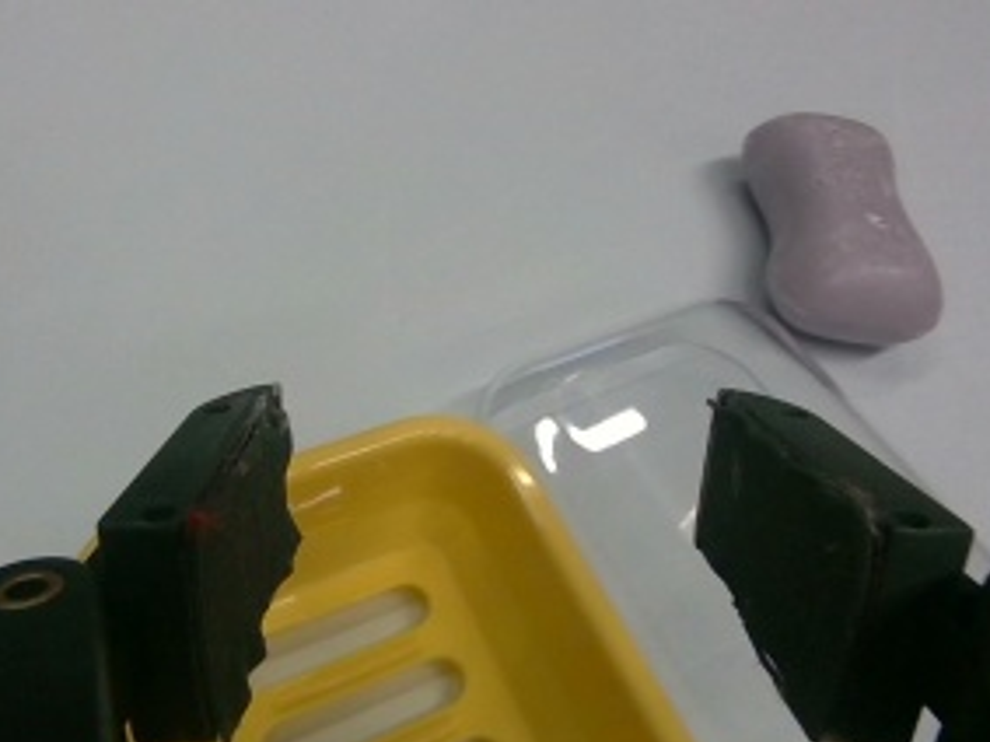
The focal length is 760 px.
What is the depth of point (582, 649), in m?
0.14
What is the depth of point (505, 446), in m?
0.16
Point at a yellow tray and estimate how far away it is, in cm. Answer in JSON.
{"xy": [460, 715], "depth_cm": 15.6}
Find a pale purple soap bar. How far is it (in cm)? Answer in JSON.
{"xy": [851, 271], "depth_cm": 21.3}
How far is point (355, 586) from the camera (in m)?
0.17
